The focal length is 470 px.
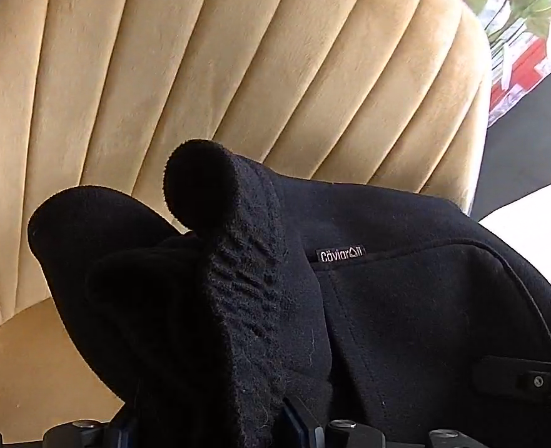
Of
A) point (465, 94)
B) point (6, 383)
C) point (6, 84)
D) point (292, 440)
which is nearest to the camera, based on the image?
point (292, 440)

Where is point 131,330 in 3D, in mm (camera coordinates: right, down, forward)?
(-40, 29, 122)

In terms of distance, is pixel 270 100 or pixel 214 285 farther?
pixel 270 100

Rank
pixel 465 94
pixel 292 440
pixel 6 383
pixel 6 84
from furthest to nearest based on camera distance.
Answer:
pixel 465 94 → pixel 6 383 → pixel 6 84 → pixel 292 440

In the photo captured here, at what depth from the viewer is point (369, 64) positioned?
0.34 metres

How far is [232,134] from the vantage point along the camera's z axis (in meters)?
0.35

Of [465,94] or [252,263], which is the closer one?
[252,263]

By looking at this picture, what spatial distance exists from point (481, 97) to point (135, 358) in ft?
1.31

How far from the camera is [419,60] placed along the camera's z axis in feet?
1.17

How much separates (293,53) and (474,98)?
186mm

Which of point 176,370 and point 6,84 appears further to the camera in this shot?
point 6,84

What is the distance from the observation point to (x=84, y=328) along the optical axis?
0.13 metres

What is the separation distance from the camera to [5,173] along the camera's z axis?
0.28 m

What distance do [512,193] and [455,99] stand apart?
85.3 cm

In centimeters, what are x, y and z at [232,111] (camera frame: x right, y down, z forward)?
(-2.9, -8.3, 33.5)

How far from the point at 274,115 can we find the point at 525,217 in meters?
0.25

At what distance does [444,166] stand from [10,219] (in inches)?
14.63

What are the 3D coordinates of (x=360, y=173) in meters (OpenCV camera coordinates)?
(0.074, -0.045, 0.401)

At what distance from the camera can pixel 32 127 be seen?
273mm

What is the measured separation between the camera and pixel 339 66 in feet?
1.11

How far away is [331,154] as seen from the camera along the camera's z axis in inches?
15.10

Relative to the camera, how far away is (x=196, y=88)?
1.027 feet

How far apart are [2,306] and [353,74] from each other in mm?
339
